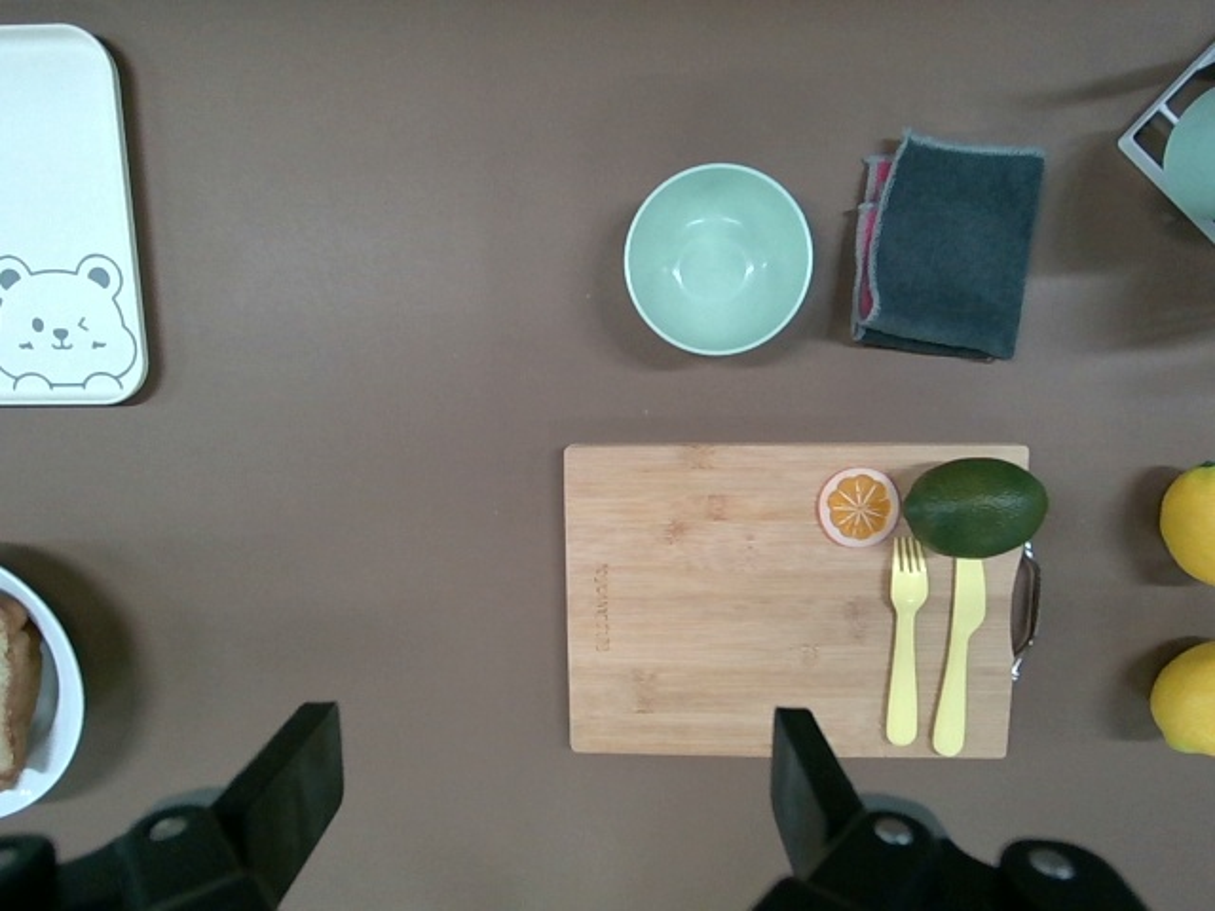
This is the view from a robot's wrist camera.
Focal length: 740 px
Seen from the wrist camera, is moving the plate located at column 57, row 729 toward the blue bowl located at column 718, row 247 a move to the right or to the left? -> right
Is the blue bowl located at column 718, row 247 narrow enough relative to a 30 cm gripper opening? Return a boolean. -> true
is the blue bowl located at column 718, row 247 down or up from the plate located at column 57, row 729 in the frame -> up
